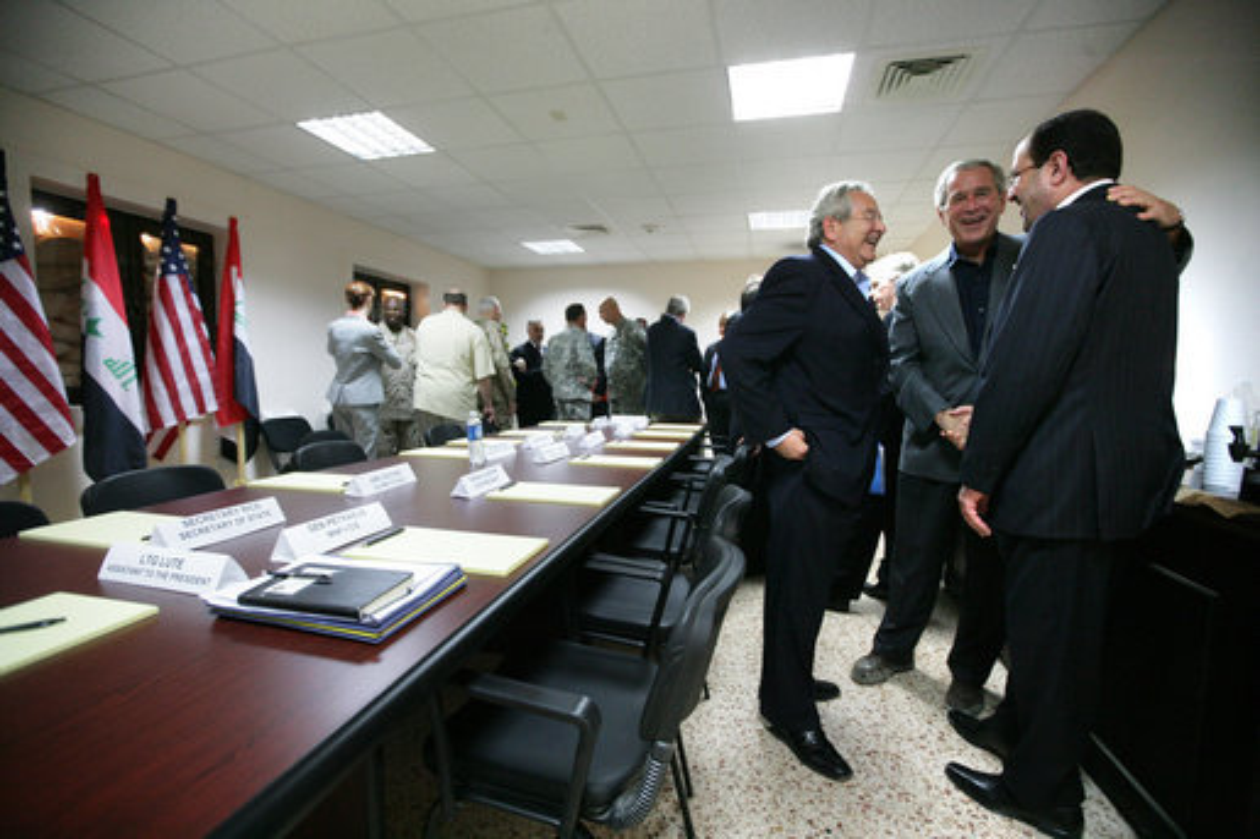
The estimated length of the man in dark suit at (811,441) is 1.53 m.
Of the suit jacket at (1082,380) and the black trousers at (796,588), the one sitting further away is the black trousers.
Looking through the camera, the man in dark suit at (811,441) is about 1.62 m away.
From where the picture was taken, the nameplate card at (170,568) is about 1.12 m away.
